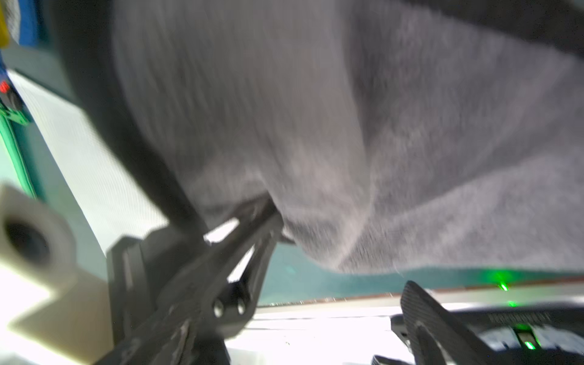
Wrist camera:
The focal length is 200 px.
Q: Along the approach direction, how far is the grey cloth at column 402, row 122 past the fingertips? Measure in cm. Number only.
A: 4.0
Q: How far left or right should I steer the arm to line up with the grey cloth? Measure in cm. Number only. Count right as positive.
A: 4.9
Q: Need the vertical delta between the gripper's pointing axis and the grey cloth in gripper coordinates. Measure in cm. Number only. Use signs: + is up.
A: 6.7
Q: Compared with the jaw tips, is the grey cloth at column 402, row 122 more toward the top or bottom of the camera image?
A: top
